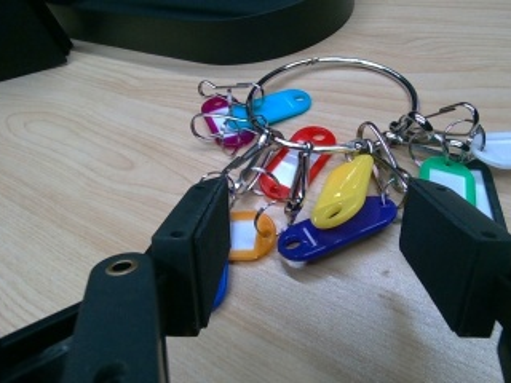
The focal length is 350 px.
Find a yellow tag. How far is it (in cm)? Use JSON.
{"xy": [342, 198], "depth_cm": 12.5}
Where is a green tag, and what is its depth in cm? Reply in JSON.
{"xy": [444, 171], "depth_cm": 13.8}
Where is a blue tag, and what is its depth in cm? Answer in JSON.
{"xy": [307, 243], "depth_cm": 12.7}
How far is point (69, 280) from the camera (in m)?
0.141
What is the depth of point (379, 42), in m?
0.223
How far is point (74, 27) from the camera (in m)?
0.282
